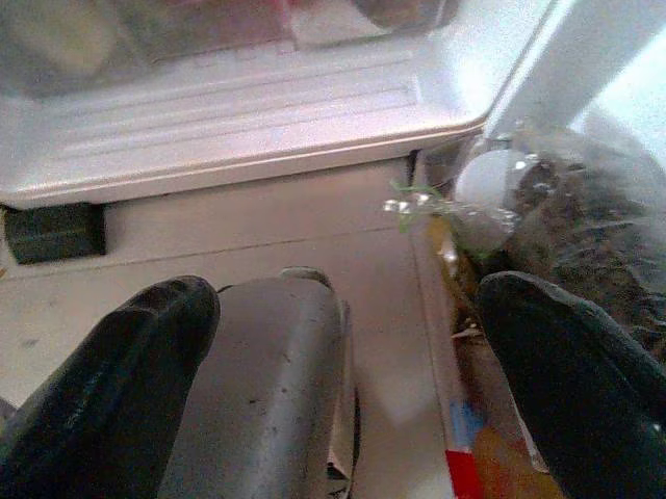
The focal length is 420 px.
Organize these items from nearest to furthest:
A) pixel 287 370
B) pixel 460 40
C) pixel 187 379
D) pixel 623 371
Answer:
pixel 623 371 → pixel 187 379 → pixel 287 370 → pixel 460 40

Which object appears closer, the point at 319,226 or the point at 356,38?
the point at 356,38

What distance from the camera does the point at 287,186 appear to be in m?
0.583

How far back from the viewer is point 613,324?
0.231ft

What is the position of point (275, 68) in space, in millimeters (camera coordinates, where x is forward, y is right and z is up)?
(519, -68, 218)

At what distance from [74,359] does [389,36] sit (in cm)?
50.5

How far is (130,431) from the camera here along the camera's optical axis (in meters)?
0.064

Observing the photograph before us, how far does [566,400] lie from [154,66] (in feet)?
1.831

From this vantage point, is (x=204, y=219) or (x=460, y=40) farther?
(x=204, y=219)

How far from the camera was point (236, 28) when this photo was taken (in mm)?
469

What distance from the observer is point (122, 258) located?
0.586 metres

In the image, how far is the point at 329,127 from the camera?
1.657 feet

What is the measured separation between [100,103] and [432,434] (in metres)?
0.591

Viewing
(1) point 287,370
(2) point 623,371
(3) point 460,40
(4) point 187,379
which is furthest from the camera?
(3) point 460,40

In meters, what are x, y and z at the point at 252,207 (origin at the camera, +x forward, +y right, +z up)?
(0.583, -0.108, 0.052)

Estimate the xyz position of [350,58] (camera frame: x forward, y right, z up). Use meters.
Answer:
(0.508, 0.024, 0.225)

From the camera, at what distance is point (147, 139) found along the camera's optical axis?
1.726 ft

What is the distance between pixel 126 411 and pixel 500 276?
8.1cm

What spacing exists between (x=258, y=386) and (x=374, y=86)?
45.9 cm

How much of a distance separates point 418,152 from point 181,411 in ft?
1.591

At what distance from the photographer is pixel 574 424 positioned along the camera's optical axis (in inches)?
2.77

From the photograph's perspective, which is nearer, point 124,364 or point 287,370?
point 124,364

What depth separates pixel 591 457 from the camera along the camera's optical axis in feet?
0.221
